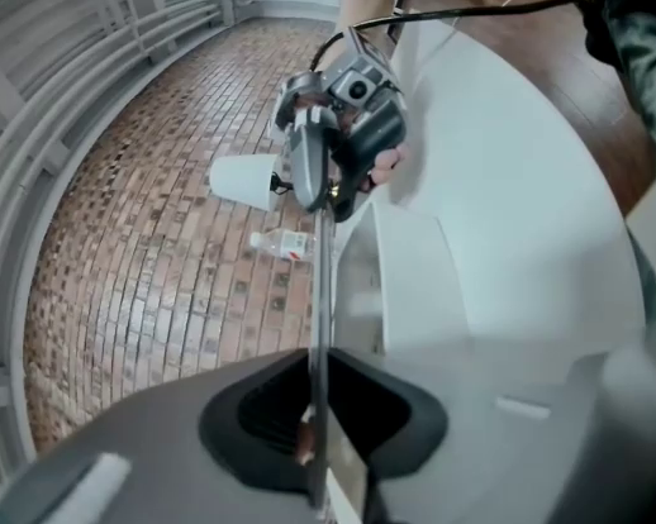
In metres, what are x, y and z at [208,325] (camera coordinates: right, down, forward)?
(-0.364, 0.201, 0.504)

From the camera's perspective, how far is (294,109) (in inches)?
6.60

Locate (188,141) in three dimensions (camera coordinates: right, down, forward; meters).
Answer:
(-0.655, -0.588, 0.677)

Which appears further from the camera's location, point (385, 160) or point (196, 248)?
point (196, 248)

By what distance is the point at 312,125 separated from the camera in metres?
0.15

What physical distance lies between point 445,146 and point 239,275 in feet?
1.94

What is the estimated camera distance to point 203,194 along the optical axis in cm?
61.8

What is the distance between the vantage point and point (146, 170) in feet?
1.94

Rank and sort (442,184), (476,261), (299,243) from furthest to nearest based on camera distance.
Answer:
1. (299,243)
2. (442,184)
3. (476,261)

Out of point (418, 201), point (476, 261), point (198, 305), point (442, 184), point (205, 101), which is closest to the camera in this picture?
point (476, 261)

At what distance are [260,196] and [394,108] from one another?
0.38 metres

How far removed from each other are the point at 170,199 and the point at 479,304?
899 mm

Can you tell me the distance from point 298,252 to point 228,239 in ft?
1.10

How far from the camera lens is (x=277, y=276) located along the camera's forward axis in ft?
1.94

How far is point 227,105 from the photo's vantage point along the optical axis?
0.80 metres

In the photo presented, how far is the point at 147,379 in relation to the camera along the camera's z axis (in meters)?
0.40

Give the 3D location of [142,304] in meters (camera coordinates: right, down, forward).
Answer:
(-0.619, 0.149, 0.465)

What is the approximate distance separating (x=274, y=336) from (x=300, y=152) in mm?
522

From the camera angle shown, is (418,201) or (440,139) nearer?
(440,139)

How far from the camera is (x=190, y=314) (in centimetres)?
50.0

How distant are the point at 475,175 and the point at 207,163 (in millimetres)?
896

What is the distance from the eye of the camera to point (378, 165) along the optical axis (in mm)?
162

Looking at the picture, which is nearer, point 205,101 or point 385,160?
point 385,160
